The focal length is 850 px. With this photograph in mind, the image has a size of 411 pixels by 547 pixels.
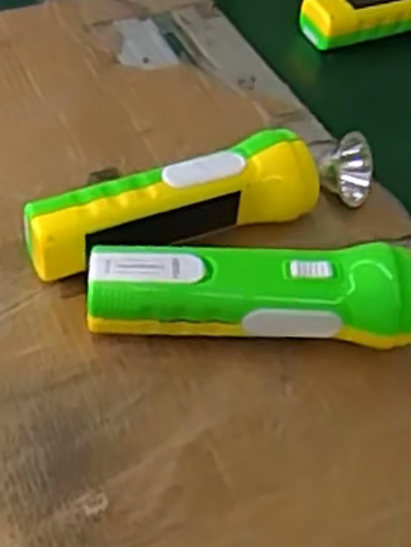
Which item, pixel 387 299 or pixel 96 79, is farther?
pixel 96 79

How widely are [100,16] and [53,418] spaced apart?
0.345 metres

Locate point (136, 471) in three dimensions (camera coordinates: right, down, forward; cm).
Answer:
(-3.2, 9.0, 40.5)

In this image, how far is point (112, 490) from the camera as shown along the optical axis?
1.307ft

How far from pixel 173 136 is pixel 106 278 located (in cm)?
15.8

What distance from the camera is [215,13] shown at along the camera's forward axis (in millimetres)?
662

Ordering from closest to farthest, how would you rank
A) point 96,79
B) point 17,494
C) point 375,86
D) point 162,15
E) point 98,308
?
point 17,494 < point 98,308 < point 96,79 < point 162,15 < point 375,86

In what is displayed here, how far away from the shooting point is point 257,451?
42.0 centimetres

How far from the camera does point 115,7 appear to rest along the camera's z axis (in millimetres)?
644

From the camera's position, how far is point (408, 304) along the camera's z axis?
448mm

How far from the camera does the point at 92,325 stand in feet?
1.440

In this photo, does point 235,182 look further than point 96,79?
No

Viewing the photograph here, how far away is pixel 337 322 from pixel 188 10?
323 millimetres

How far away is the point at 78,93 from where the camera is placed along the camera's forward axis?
57.3cm

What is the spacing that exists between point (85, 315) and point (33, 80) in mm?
212

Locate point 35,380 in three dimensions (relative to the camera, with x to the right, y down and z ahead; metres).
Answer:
(-0.085, 0.053, 0.428)

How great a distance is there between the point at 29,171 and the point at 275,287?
178mm

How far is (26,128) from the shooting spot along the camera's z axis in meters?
0.543

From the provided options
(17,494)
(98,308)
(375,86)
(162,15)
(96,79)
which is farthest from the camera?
(375,86)

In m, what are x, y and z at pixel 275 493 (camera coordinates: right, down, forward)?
(0.030, 0.097, 0.408)

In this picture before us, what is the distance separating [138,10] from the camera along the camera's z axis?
2.118 feet

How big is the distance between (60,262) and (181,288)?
0.231 ft

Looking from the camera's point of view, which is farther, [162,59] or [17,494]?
[162,59]
